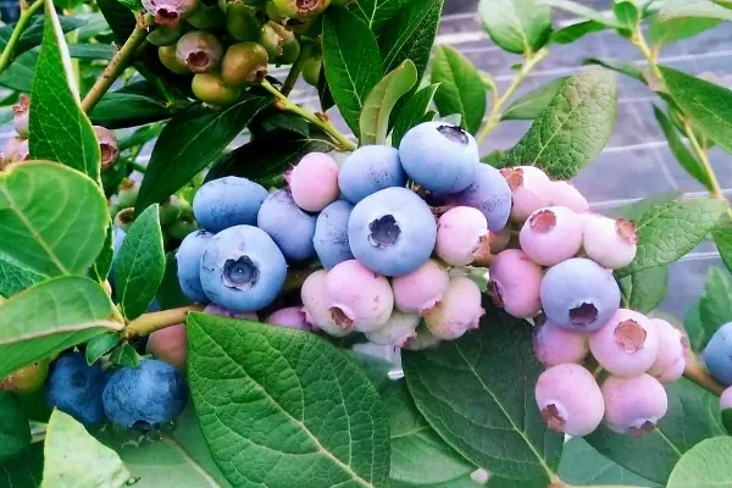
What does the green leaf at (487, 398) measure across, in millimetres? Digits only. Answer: 26
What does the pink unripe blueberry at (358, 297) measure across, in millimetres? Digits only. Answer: 14
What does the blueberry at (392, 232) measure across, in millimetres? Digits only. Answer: 16
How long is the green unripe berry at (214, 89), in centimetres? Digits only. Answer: 1.1
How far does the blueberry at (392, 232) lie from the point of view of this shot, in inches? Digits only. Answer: 8.9
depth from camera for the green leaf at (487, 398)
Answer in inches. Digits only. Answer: 10.4
